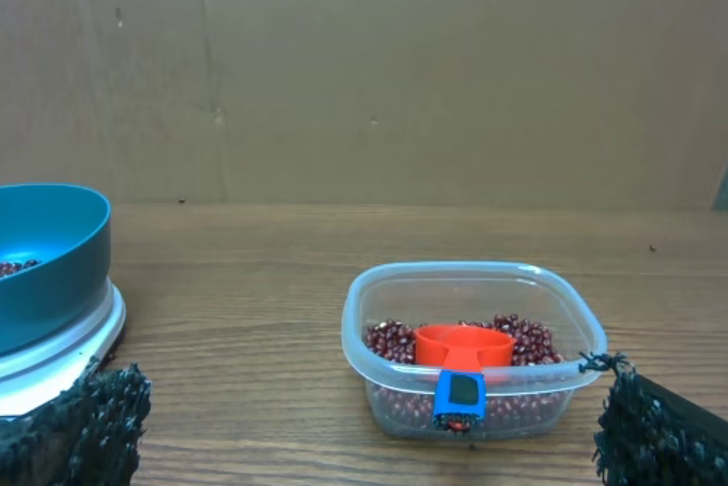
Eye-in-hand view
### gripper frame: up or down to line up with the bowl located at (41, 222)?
down

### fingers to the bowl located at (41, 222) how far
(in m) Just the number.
0.420

